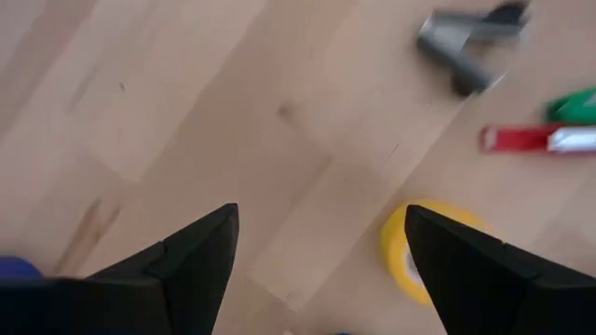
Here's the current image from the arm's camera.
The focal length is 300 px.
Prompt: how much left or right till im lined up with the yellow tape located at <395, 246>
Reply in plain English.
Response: Measured sideways from the fingers, the position of the yellow tape located at <395, 246> is 5.4 cm right.

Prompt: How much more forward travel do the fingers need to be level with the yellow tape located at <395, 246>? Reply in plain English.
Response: Looking down the gripper's axis, the fingertips are behind the yellow tape located at <395, 246> by 7.2 cm.

